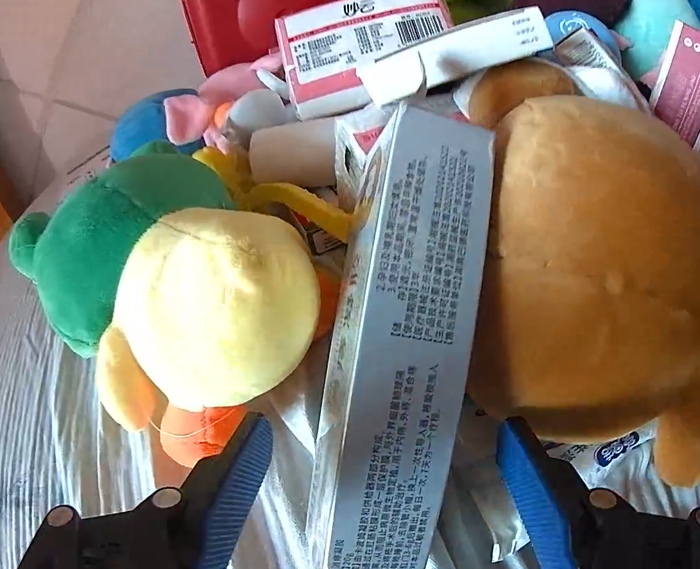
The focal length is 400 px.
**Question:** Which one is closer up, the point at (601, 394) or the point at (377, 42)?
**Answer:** The point at (601, 394).

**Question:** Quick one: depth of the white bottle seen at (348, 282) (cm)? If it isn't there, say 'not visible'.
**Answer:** not visible

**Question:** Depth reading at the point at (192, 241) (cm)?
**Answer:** About 12.3 centimeters.

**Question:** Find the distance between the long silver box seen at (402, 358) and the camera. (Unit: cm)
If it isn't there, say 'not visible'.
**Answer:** About 9.4 centimeters.

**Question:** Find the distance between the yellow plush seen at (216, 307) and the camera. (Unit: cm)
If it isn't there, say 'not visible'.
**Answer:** About 11.1 centimeters.

